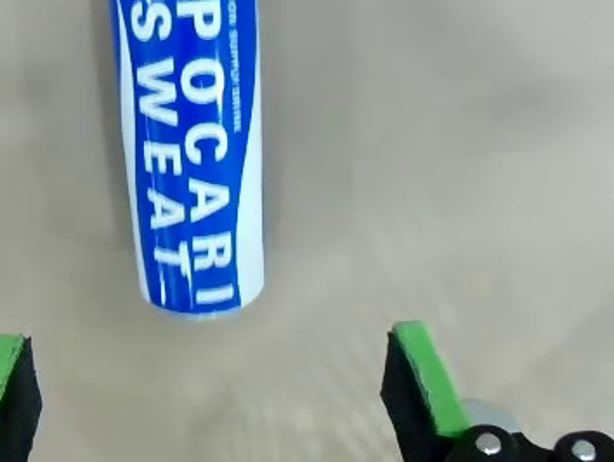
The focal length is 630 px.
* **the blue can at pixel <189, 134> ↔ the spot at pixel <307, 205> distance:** 85mm
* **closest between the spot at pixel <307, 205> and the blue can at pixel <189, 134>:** the blue can at pixel <189, 134>
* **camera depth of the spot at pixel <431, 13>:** 244mm
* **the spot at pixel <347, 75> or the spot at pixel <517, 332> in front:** the spot at pixel <347, 75>
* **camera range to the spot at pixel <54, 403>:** 313mm
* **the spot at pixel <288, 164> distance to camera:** 266mm
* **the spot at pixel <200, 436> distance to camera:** 333mm
